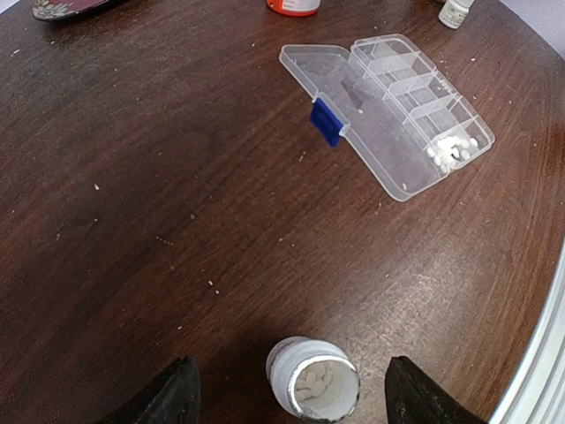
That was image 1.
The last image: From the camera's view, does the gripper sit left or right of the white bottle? left
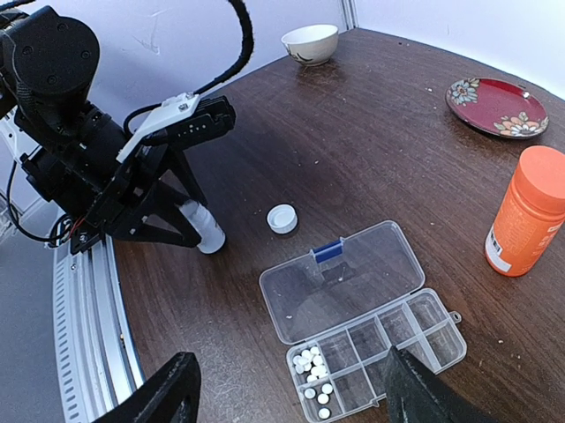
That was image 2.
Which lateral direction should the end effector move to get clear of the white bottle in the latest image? right
